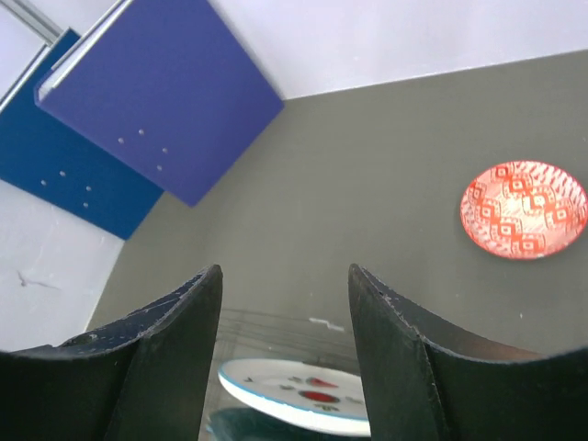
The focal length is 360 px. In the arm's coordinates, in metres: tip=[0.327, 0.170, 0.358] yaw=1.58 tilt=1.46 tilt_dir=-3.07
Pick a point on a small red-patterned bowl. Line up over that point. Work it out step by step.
Small red-patterned bowl: at (524, 209)
Spot straight below the gripper: (430, 386)
Offset right in the picture ≈ 0.149 m
Offset up in the picture ≈ 0.179 m
Picture right, in the arm's axes = (cos(yaw), sin(yaw)) = (cos(1.58), sin(1.58)) = (-0.009, 1.000)
Picture up, in the arm's axes = (-sin(yaw), cos(yaw)) = (-1.000, -0.009)
Move = offset right × picture right + offset up × picture up = 0.149 × (-0.009, 1.000) + 0.179 × (-1.000, -0.009) = (-0.180, 0.147) m
Goal = tip + move = (0.327, 0.170) + (-0.180, 0.147) = (0.147, 0.317) m
Length of the move = √((-0.180)² + 0.147²) = 0.232 m
Lined up to begin with (within 0.02 m)? 0.232 ≥ 0.02, so no
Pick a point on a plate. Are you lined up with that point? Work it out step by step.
Plate: at (307, 394)
Spot straight below the gripper: (430, 386)
Offset right in the picture ≈ -0.101 m
Offset up in the picture ≈ -0.014 m
Picture right, in the arm's axes = (cos(yaw), sin(yaw)) = (cos(1.58), sin(1.58)) = (-0.009, 1.000)
Picture up, in the arm's axes = (-sin(yaw), cos(yaw)) = (-1.000, -0.009)
Move = offset right × picture right + offset up × picture up = -0.101 × (-0.009, 1.000) + (-0.014) × (-1.000, -0.009) = (0.015, -0.101) m
Goal = tip + move = (0.327, 0.170) + (0.015, -0.101) = (0.342, 0.069) m
Length of the move = √(0.015² + (-0.101)²) = 0.102 m
Lined up (within 0.02 m)? 0.102 ≥ 0.02, so no
